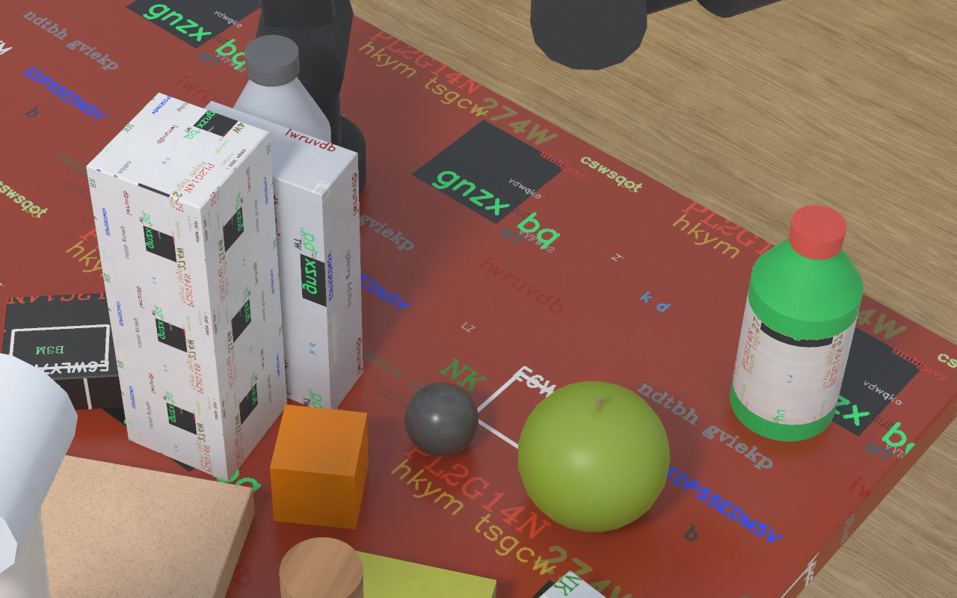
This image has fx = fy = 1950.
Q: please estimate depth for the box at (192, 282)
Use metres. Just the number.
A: 1.004
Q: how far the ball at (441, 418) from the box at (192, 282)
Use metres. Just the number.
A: 0.177
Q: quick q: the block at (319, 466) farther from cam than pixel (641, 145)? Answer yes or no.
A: no
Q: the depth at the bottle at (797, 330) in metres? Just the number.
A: 1.080
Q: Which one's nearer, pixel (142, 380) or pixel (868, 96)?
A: pixel (142, 380)
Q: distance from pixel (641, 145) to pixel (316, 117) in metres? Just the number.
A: 1.627
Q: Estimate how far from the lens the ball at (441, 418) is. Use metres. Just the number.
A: 1.101
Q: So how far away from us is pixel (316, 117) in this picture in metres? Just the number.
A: 1.112
